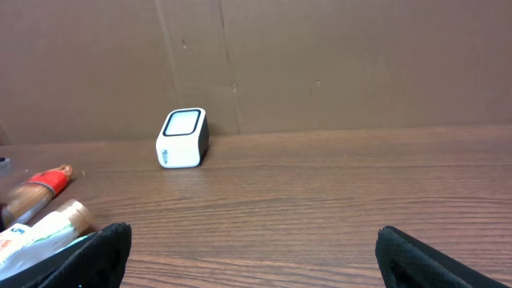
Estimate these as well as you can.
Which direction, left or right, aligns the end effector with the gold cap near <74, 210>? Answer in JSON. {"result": "left"}
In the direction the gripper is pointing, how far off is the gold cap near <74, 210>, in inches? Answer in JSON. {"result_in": 8.2}
